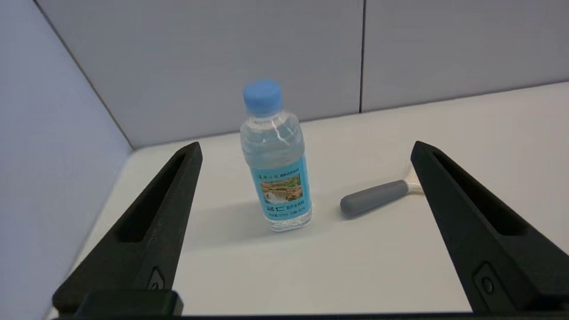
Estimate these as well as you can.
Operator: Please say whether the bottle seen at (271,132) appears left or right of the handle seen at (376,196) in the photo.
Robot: Left
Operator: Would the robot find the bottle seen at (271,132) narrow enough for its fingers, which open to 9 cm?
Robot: Yep
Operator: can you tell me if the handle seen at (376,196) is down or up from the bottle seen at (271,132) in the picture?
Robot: Down
